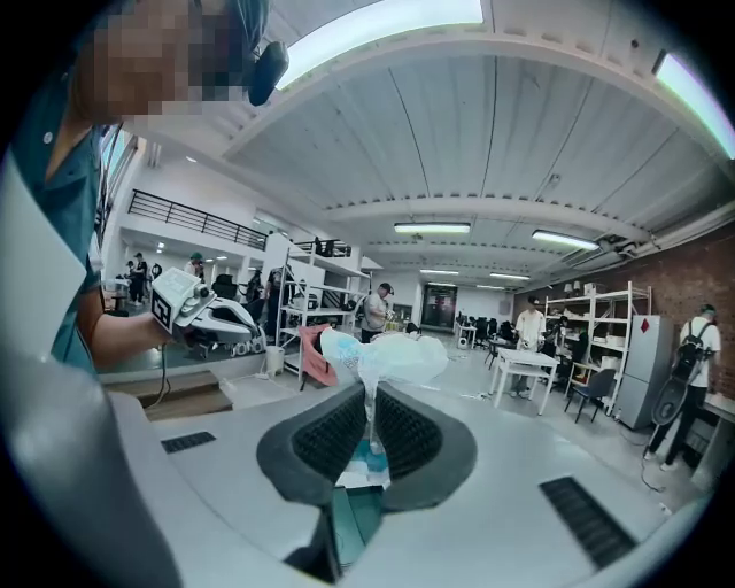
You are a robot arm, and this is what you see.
Estimate the camera's range to the spot at pixel column 279, row 164. In feet, please. Leave out the unit. 6.7
Estimate the camera's range to the spot at pixel column 353, row 284. In feet, please. Leave out the unit. 16.3
Estimate the camera's range to the spot at pixel column 465, row 208. In feet, please. Leave out the unit. 7.8
Estimate the camera's range to the spot at pixel column 272, row 188. In feet, please. Leave out the unit. 7.9
Estimate the camera's range to the spot at pixel column 521, row 215. In feet, please. Leave out the unit. 6.6
Estimate the camera's range to the spot at pixel column 268, row 238. In feet, please. Leave out the unit. 29.7
